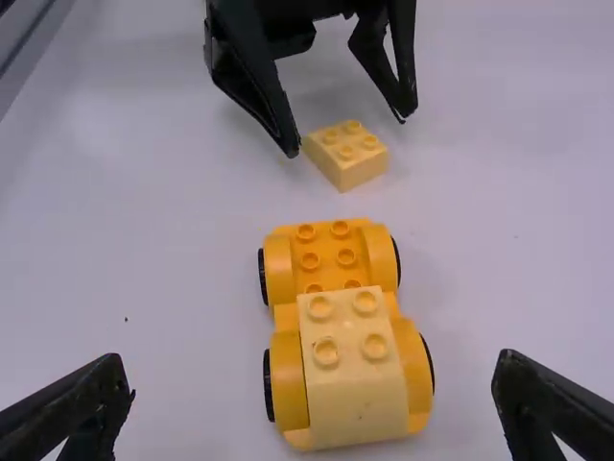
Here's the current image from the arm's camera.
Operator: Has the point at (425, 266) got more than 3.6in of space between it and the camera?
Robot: Yes
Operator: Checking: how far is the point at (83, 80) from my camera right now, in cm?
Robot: 30.6cm or so.
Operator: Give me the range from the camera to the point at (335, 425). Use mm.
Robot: About 119mm from the camera.
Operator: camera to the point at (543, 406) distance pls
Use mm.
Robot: Approximately 74mm.
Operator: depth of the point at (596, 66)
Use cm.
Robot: Somewhere near 29.8cm.
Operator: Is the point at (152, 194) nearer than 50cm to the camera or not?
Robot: Yes
